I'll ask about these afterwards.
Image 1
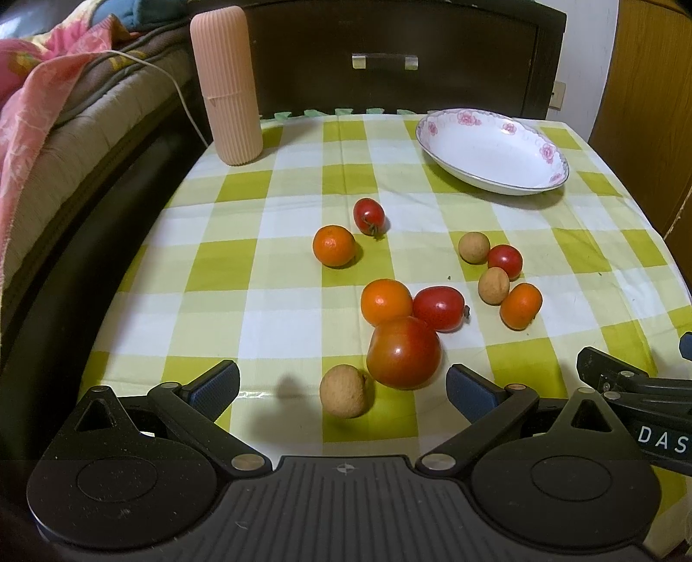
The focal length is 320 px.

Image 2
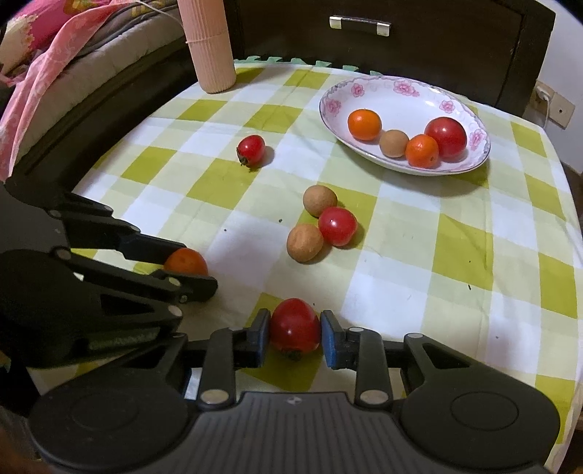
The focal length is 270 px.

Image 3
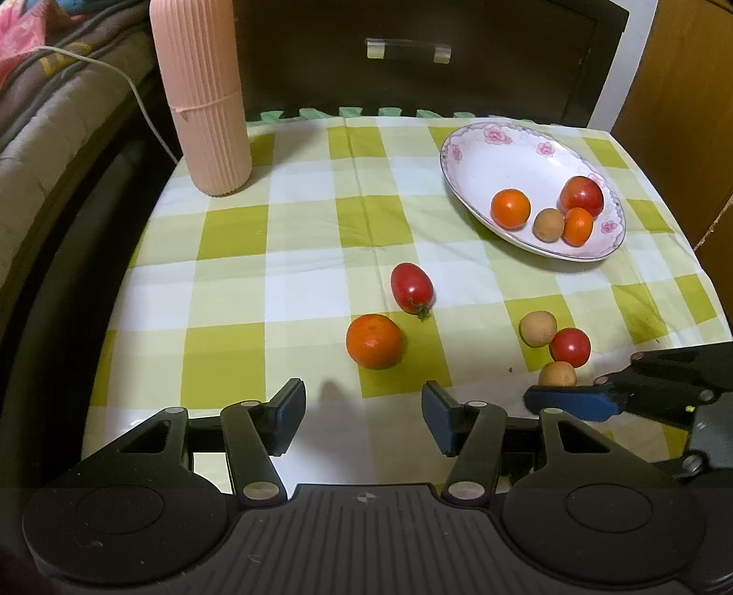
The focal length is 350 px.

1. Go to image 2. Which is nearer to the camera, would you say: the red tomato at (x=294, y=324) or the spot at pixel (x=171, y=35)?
red tomato at (x=294, y=324)
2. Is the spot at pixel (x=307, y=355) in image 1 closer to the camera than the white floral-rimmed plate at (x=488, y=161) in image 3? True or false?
True.
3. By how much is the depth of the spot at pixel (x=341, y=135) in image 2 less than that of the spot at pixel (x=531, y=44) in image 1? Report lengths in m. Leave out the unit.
0.067
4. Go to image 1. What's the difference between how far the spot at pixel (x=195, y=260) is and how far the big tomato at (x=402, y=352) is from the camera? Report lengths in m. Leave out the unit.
0.089
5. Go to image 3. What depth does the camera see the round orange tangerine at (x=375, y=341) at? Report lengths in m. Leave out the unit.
0.191
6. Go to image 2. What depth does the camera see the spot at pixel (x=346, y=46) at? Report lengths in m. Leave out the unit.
0.331
